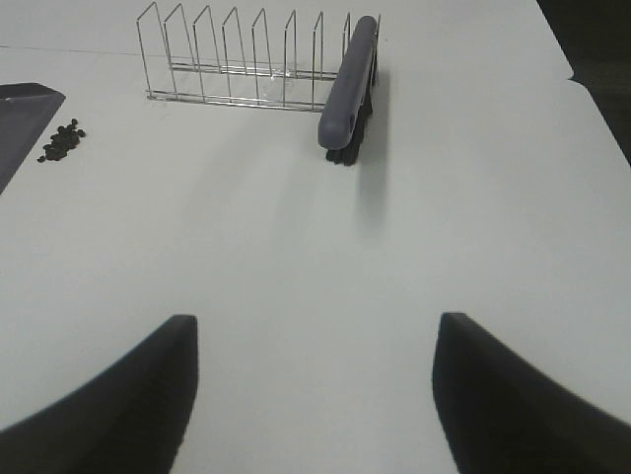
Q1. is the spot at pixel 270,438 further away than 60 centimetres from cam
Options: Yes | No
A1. No

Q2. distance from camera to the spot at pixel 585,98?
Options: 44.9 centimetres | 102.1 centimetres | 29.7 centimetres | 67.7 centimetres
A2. 67.7 centimetres

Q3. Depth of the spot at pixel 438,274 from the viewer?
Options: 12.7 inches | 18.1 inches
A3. 18.1 inches

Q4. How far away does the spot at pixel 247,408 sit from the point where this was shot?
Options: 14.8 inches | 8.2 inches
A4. 14.8 inches

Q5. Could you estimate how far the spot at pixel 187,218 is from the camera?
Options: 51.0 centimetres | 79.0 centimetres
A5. 51.0 centimetres

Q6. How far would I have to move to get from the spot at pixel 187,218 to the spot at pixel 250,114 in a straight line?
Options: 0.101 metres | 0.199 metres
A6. 0.199 metres

